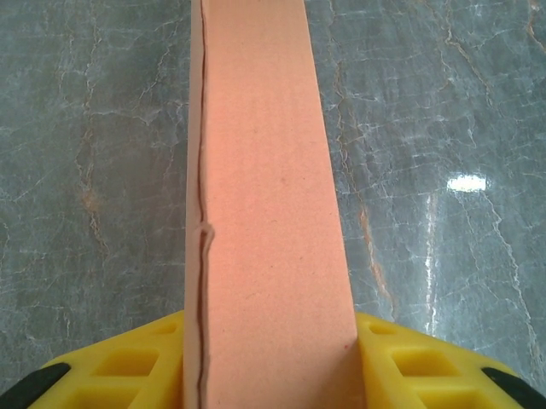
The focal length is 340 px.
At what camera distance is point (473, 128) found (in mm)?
228

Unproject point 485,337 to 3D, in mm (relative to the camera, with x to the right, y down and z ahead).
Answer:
(122, 75, 187)

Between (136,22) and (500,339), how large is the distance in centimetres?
31.7

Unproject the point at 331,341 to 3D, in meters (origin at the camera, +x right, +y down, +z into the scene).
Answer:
(0.013, 0.029, 0.070)

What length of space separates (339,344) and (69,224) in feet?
0.613

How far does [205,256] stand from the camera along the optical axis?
7.2cm

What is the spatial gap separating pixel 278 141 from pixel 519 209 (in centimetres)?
20.1

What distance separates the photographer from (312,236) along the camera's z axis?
79 mm

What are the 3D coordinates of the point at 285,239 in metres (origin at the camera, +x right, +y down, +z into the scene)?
(0.004, 0.008, 0.077)

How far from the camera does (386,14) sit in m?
0.257

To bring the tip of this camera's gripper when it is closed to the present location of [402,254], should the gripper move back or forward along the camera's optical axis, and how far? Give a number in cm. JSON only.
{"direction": "forward", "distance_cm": 10.7}

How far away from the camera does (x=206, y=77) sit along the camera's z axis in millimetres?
90

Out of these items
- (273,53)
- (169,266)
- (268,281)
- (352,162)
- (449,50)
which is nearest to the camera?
(268,281)

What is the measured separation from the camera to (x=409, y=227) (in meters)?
0.206

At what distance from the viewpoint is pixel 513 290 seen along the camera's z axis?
196 mm

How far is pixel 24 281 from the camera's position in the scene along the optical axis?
0.189 meters

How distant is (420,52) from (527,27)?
9.1 centimetres

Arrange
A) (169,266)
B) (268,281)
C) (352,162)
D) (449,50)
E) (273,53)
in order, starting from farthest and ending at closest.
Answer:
(449,50)
(352,162)
(169,266)
(273,53)
(268,281)

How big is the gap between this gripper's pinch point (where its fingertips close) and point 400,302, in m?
0.125

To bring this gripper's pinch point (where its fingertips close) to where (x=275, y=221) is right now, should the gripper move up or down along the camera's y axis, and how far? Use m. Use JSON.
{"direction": "up", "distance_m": 0.031}

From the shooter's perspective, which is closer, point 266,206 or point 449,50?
point 266,206

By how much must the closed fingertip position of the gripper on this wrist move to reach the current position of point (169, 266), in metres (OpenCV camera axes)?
(-0.059, 0.001, 0.100)

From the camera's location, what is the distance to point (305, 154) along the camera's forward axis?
88 mm

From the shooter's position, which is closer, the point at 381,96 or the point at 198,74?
the point at 198,74

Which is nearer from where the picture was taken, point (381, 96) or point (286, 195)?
point (286, 195)

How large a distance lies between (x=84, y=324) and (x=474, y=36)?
0.331 m
